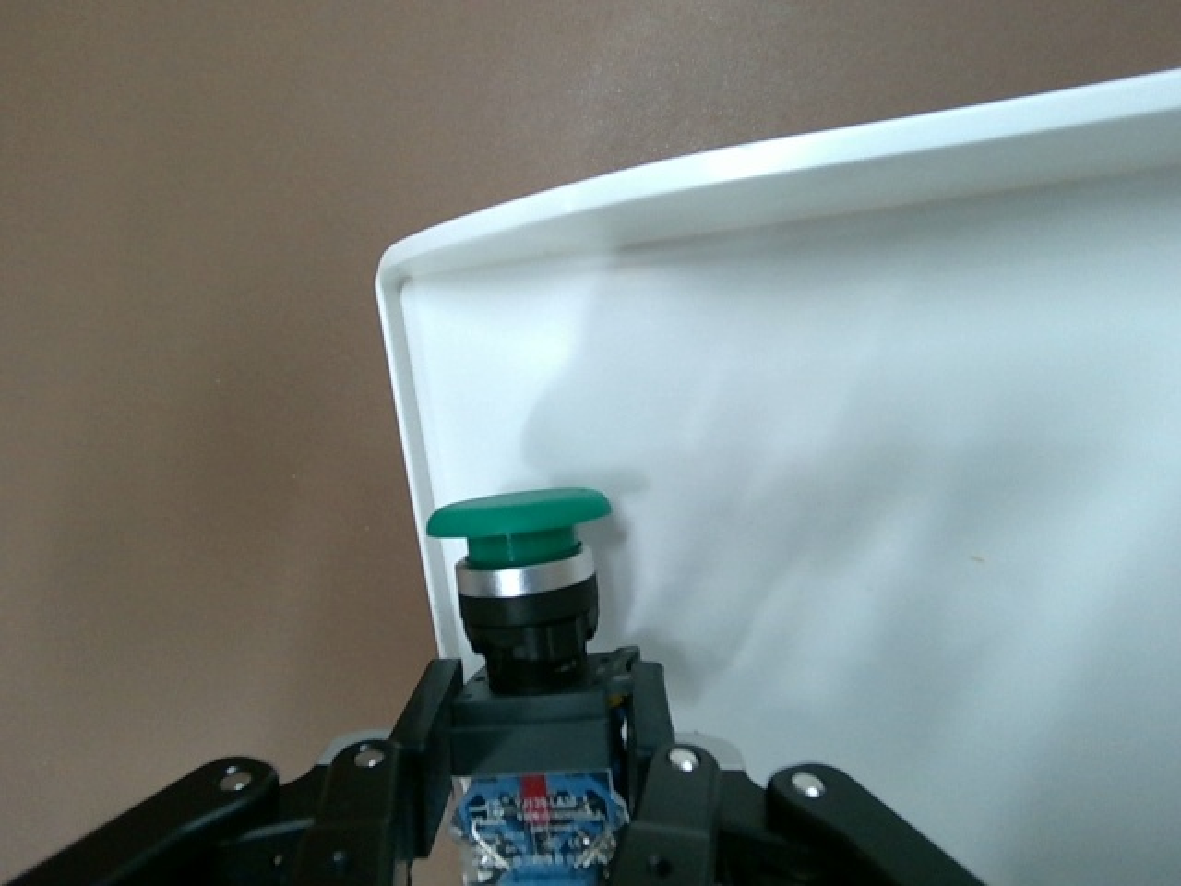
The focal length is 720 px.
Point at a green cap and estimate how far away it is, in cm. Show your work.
Location: (510, 530)
Endpoints: (515, 494), (525, 564)
Size in pixels = √((525 − 515)² + (564 − 494)²) = 71 px
True size ≈ 1.4 cm
Depth = focal length × true size ÷ size in pixels = 720 × 1.4 ÷ 71 = 14.2 cm
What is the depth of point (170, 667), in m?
0.302
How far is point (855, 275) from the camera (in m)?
0.169
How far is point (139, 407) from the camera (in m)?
0.282
